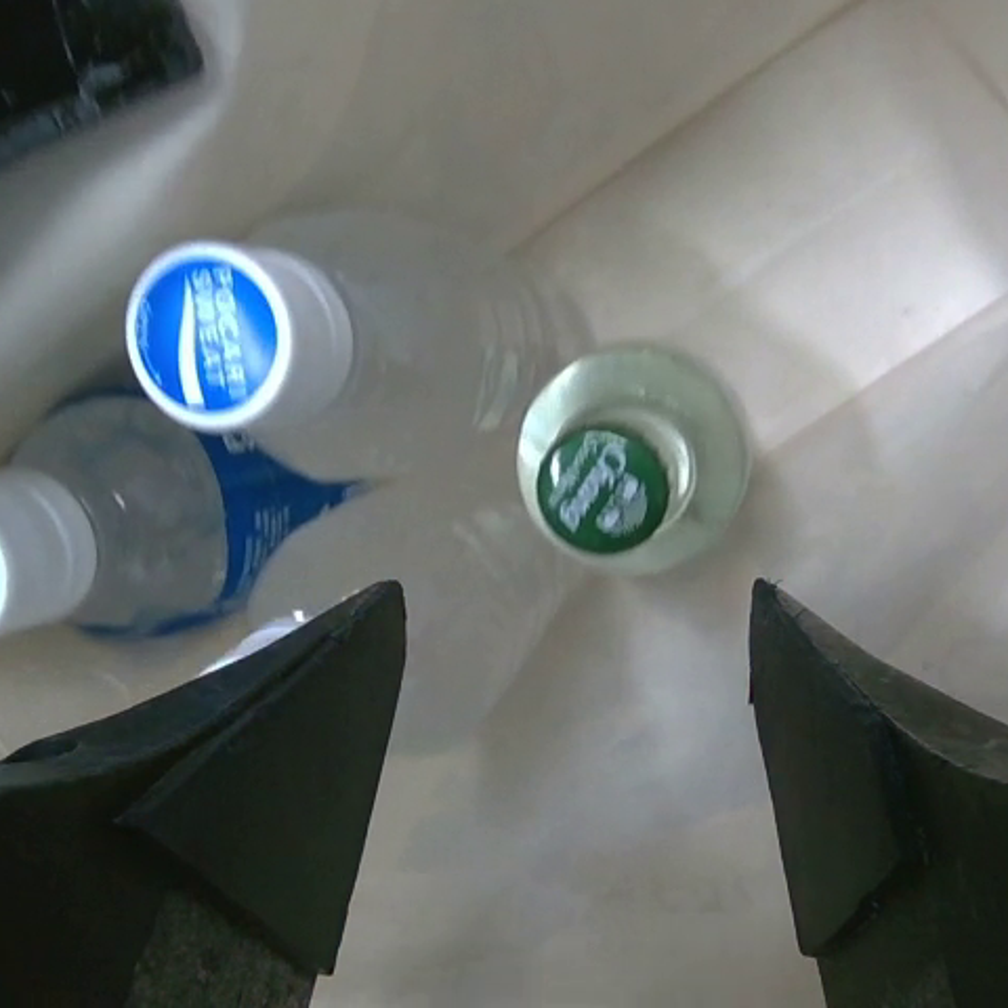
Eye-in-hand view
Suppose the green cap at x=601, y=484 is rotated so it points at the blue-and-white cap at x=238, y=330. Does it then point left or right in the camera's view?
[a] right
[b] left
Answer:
b
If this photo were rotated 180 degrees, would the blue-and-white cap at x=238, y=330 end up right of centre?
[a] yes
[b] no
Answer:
a
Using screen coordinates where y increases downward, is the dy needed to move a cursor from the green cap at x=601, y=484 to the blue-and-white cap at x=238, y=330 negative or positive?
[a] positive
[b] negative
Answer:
b
